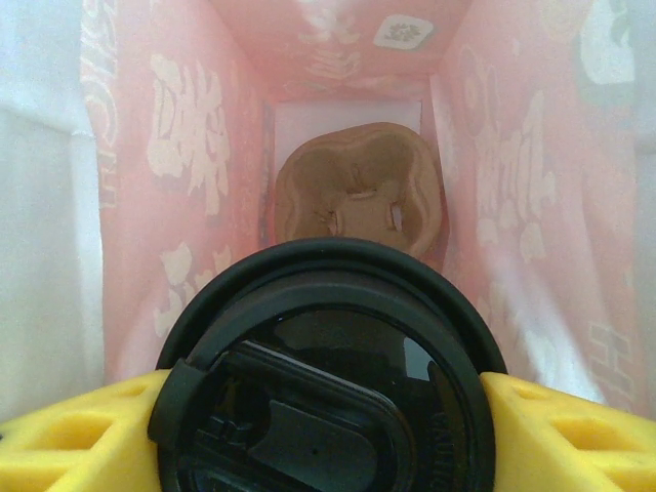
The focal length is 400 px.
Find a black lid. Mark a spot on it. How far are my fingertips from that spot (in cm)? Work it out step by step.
Where the fingertips would meet: at (333, 393), depth ~ 9.3 cm
Black lid: at (329, 358), depth ~ 8.0 cm
Ahead = object depth - fingertip depth = 8.0 - 9.3 = -1.3 cm
Right of the fingertips ~ -0.1 cm
Down from the fingertips ~ -1.2 cm
Straight-line distance = sqrt(ahead**2 + right**2 + down**2) = sqrt((-1.3)**2 + (-0.1)**2 + (-1.2)**2) = 1.8 cm
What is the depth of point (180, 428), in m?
0.074
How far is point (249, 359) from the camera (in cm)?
7.6
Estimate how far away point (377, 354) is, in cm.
7.9
